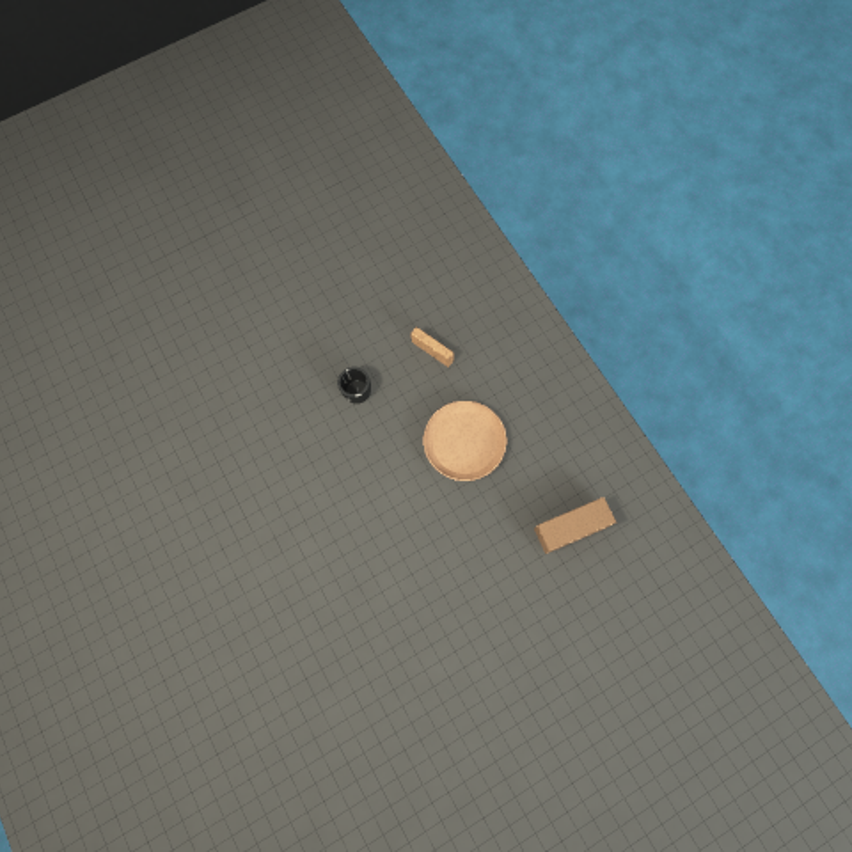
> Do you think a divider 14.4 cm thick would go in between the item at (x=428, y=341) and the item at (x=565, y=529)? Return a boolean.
True
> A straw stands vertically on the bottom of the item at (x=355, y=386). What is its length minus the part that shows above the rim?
3.3 cm
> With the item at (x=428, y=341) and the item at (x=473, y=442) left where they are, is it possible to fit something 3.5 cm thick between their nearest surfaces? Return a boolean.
True
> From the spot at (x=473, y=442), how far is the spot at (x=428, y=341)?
13.8 cm
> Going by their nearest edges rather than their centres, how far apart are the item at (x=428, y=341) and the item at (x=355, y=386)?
7.6 cm
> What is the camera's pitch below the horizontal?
73°
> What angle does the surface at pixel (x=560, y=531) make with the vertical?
89°
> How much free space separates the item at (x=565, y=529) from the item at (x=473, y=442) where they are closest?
8.3 cm
